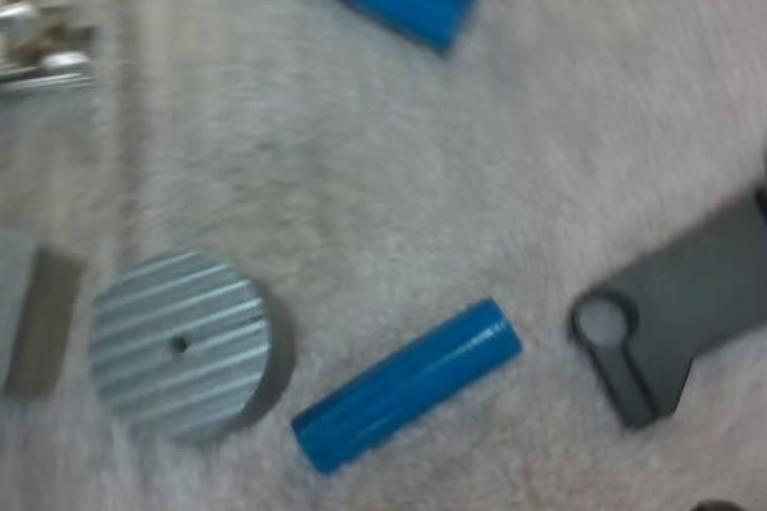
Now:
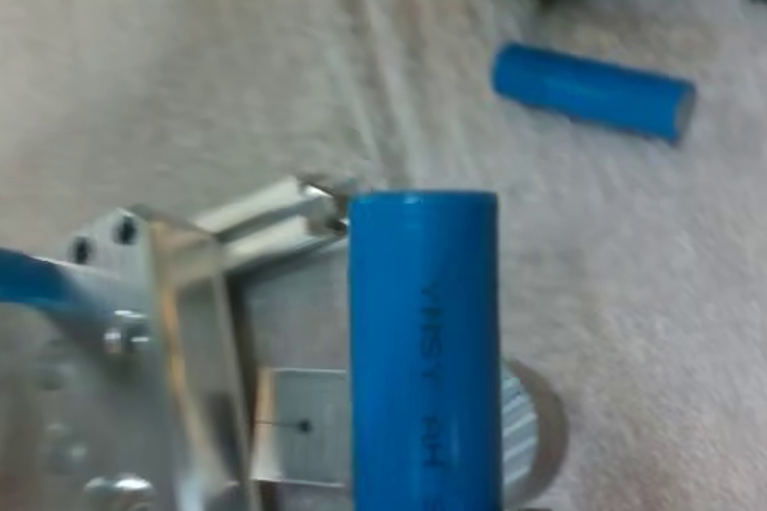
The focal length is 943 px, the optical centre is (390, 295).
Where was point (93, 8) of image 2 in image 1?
out of view
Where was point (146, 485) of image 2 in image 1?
out of view
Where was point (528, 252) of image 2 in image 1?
[267, 138]
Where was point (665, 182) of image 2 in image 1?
[424, 92]
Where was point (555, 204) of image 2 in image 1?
[305, 90]
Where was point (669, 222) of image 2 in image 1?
[422, 135]
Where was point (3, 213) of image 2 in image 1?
out of view
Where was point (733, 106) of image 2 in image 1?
[505, 29]
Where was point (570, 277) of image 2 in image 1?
[308, 173]
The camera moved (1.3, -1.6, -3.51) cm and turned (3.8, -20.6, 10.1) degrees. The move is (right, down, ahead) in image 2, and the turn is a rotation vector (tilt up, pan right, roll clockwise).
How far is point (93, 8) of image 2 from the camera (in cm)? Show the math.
Match in image 1: out of view, so can't triangulate
Depth ≈ 44.2 cm
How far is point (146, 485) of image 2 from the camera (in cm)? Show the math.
Match in image 1: out of view, so can't triangulate
Depth ≈ 31.3 cm
